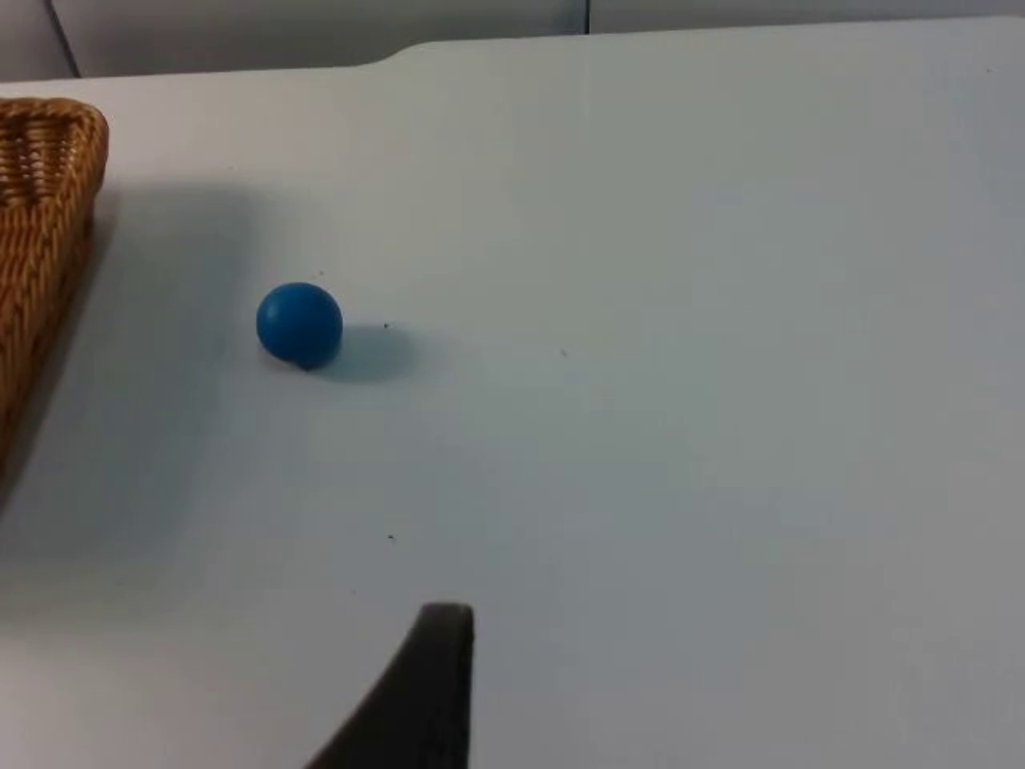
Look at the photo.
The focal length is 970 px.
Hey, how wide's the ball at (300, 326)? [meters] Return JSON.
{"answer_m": 0.043}
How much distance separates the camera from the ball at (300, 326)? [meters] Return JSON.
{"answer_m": 0.490}
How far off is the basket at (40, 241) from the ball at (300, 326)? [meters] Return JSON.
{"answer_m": 0.139}
